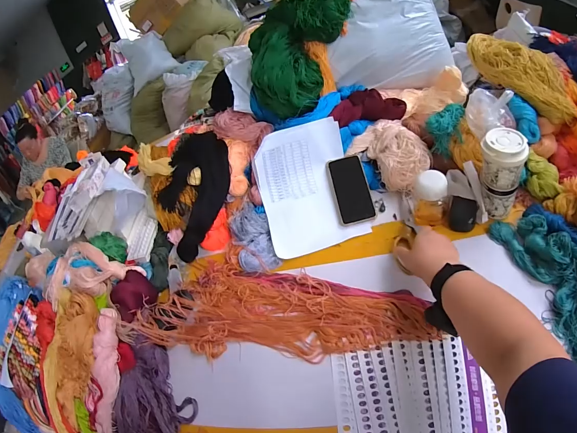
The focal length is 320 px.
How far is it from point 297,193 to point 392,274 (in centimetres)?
29.3

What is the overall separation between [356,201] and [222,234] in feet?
1.101

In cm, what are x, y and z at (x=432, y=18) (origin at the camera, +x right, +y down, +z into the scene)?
(36.7, -56.8, 70.2)

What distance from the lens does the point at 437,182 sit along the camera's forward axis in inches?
21.41

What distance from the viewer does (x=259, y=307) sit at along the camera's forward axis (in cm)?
61.6

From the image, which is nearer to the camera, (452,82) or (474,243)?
(474,243)

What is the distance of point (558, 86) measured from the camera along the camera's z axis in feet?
1.740

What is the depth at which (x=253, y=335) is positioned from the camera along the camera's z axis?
0.582m

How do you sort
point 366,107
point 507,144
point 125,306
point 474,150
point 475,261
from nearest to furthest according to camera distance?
1. point 507,144
2. point 475,261
3. point 474,150
4. point 125,306
5. point 366,107

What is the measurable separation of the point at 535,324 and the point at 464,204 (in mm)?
396

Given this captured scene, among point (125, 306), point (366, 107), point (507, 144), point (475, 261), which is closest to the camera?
point (507, 144)

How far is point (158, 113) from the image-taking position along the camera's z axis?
2.476 metres

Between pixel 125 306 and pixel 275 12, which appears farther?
pixel 275 12

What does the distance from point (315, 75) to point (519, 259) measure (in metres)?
0.630

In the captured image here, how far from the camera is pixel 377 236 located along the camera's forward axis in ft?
2.067

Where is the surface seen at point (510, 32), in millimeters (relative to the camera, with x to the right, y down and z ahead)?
(680, -625, 723)

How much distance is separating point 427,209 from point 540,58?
540mm

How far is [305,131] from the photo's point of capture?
70.9 centimetres

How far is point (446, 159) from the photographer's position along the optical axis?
622mm

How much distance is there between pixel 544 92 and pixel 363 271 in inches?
23.75

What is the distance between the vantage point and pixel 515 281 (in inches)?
17.88

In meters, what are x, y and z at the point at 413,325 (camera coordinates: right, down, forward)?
(0.197, 0.180, 0.469)

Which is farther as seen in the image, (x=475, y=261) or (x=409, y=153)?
(x=409, y=153)
